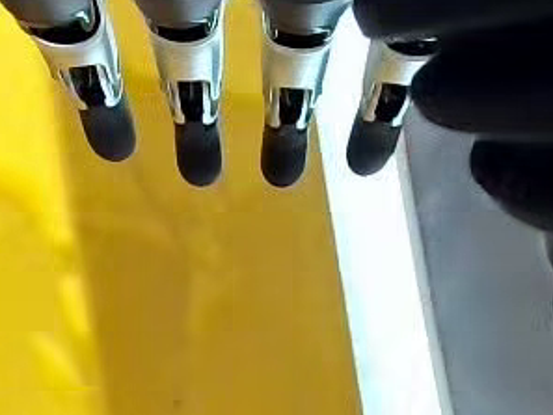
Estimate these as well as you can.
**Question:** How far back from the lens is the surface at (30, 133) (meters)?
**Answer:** ~0.43 m.

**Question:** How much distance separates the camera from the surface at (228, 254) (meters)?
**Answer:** ~0.51 m.

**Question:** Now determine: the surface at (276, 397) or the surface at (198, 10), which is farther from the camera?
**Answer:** The surface at (276, 397).

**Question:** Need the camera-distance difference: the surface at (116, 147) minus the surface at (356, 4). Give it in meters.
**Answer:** ~0.10 m.

